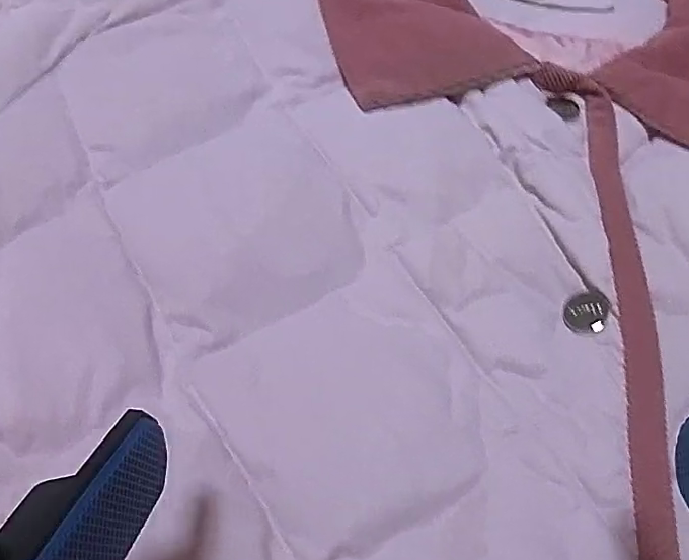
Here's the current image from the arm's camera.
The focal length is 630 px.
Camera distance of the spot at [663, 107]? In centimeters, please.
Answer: about 22.5 cm
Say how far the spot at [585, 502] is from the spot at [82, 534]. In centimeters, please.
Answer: about 12.1 cm
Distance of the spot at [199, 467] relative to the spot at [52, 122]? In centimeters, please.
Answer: about 13.8 cm
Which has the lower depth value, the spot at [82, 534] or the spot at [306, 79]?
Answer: the spot at [82, 534]
